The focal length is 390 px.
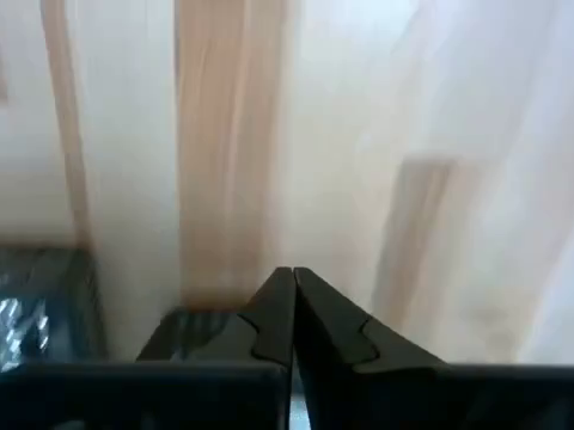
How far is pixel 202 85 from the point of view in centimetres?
13.8

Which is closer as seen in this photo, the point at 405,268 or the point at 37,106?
the point at 37,106

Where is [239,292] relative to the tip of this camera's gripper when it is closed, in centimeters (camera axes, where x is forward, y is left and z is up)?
(6.8, 2.4, -1.7)

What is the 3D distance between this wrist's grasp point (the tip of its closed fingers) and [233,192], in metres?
0.060

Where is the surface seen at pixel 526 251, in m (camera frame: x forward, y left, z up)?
(0.188, -0.111, -0.017)

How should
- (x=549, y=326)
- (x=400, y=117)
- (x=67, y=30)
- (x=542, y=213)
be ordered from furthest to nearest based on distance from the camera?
(x=549, y=326)
(x=542, y=213)
(x=400, y=117)
(x=67, y=30)

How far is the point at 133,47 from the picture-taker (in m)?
0.130

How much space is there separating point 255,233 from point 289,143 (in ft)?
0.135

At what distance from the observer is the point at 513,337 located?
0.692ft

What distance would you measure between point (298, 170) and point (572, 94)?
109 millimetres

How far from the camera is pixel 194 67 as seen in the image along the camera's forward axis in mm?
135

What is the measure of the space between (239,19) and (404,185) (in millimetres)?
91

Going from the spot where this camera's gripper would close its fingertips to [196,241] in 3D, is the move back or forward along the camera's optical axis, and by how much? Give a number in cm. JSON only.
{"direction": "forward", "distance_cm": 5.5}

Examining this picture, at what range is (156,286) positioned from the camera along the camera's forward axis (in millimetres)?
171

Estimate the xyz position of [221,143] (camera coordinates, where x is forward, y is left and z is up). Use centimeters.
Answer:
(14.8, 2.5, 2.7)

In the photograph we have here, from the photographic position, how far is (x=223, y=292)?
177 millimetres

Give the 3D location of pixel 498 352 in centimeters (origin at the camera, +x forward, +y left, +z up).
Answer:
(21.4, -11.2, -7.4)

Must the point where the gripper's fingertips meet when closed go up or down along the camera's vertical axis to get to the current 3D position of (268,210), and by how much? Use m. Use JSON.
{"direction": "up", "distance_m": 0.021}

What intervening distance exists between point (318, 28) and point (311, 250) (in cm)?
8.9

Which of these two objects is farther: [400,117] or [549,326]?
[549,326]

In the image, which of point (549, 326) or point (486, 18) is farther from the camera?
point (549, 326)

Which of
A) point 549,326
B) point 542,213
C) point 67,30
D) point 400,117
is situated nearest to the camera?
point 67,30

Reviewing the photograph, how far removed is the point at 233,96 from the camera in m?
0.141

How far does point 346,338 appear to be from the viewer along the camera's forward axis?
0.219ft

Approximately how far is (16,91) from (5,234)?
60 mm

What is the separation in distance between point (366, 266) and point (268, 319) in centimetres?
11.5

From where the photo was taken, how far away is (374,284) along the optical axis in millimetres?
185
